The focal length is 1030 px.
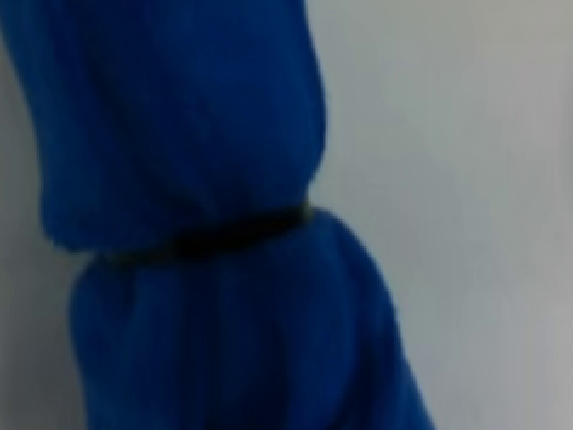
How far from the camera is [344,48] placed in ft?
0.697

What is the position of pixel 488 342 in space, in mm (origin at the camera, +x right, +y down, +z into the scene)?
(43, 27, 220)

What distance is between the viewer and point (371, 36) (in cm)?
21.3

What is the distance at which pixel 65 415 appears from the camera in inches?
8.00

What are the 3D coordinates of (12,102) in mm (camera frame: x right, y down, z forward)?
(-53, -22, 198)

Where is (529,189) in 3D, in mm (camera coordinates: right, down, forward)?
(52, -5, 220)

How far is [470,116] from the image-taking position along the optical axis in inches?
8.54

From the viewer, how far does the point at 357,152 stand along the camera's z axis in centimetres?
21.3

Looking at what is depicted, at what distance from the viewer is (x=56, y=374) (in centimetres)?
20.3

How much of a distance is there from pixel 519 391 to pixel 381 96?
0.069m

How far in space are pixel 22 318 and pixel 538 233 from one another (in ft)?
0.353

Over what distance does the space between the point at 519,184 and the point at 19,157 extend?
103 millimetres

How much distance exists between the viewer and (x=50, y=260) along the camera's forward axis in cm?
20.1

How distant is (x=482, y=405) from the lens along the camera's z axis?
0.220 metres

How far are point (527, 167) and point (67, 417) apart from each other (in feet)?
0.353

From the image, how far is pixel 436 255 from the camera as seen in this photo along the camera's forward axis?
8.55 inches
